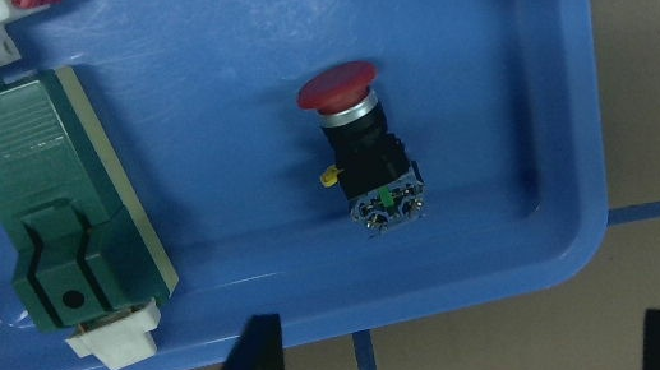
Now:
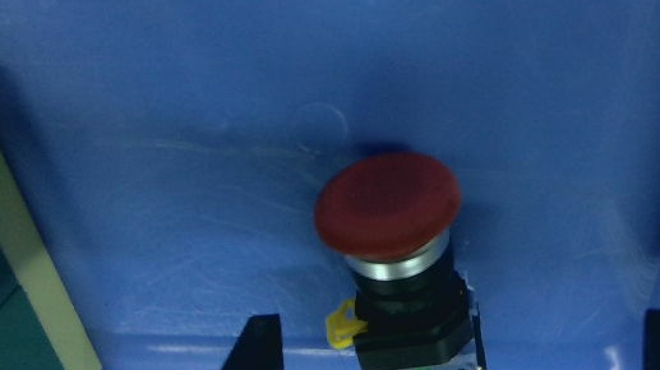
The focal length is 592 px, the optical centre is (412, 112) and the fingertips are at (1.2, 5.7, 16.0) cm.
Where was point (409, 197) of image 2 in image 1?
[348, 75]
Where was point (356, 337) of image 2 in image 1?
[339, 175]
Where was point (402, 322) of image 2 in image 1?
[363, 156]
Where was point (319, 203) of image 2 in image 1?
[298, 95]
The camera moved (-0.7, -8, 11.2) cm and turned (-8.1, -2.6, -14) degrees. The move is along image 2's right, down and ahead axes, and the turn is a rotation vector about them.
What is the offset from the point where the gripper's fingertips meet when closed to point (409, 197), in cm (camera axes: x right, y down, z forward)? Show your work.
In image 1: (348, 75)
Lens distortion: small
Corrected for the turn = (348, 75) rotated by (8.1, 2.6, 14) degrees = (395, -21)
Shift in y = -21 - 197 = -218 px
Pixels from centre = -21 - 112 = -133 px
Depth = (focal length * move down - pixels from centre * move ahead) / shift = (592 * (-8) - (-133) * 11.2) / (-218) = (-4736 - (-1489.6)) / (-218) = -3246.4 / (-218) = 14.9 cm
Right of the camera = (x - centre x) * depth / focal length = (409 - 412) * 14.9 / 592 = -0.1 cm
Down from the camera = (y - centre y) * depth / focal length = (197 - 112) * 14.9 / 592 = 2.1 cm
From the fingertips = (right, down, depth) - fingertips = (-0.1, 2.1, 14.9) - (1.2, 5.7, 16.0) = (-1.3, -3.6, -1.1) cm
Would closing now pinch that exact spot? no
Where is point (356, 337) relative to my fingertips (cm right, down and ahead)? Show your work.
In image 1: (339, 175)
Lens distortion: small
Corrected for the turn = (339, 175) rotated by (8.1, 2.6, 14) degrees = (363, 76)
Shift in y = 76 - 337 = -261 px
Pixels from centre = 76 - 112 = -36 px
Depth = (focal length * move down - pixels from centre * move ahead) / shift = (592 * (-8) - (-36) * 11.2) / (-261) = (-4736 - (-403.2)) / (-261) = -4332.8 / (-261) = 16.6 cm
Right of the camera = (x - centre x) * depth / focal length = (356 - 412) * 16.6 / 592 = -1.6 cm
Down from the camera = (y - centre y) * depth / focal length = (337 - 112) * 16.6 / 592 = 6.3 cm
From the fingertips = (right, down, depth) - fingertips = (-1.6, 6.3, 16.6) - (1.2, 5.7, 16.0) = (-2.8, 0.6, 0.6) cm
Would closing now pinch that exact spot? maybe
